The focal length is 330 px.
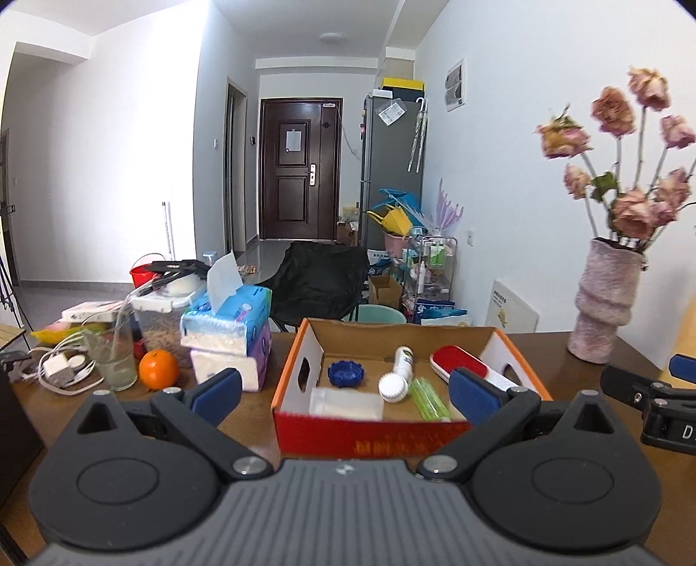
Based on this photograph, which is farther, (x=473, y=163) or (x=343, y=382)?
(x=473, y=163)

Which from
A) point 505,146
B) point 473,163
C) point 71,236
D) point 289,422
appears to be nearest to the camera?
point 289,422

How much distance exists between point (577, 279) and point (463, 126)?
1394 mm

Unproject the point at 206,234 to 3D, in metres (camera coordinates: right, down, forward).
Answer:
(-1.303, -0.523, 2.810)

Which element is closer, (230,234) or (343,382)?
(343,382)

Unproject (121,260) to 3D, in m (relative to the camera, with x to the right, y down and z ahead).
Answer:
(-2.094, -0.284, 2.498)

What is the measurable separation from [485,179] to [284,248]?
3054 mm

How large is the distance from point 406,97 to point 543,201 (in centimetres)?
214.7

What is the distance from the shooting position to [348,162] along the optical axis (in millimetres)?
4389

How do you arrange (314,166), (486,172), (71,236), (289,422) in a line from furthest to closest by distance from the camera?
(314,166), (71,236), (486,172), (289,422)

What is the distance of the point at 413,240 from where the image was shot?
2.185m

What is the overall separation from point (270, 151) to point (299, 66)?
1.316 metres

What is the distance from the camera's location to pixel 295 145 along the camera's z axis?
4.276 metres

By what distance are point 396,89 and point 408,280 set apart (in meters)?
1.876

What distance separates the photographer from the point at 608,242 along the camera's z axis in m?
0.463

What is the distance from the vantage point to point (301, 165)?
438.2 cm

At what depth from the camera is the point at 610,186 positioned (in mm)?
353

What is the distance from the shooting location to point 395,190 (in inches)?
102.66

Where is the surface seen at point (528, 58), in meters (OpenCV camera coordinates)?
(0.799, -1.018, 0.991)

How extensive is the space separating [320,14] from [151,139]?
6.613ft

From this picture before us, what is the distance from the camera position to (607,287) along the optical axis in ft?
1.509

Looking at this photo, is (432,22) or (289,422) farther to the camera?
(432,22)

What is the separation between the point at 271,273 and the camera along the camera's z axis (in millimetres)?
3264
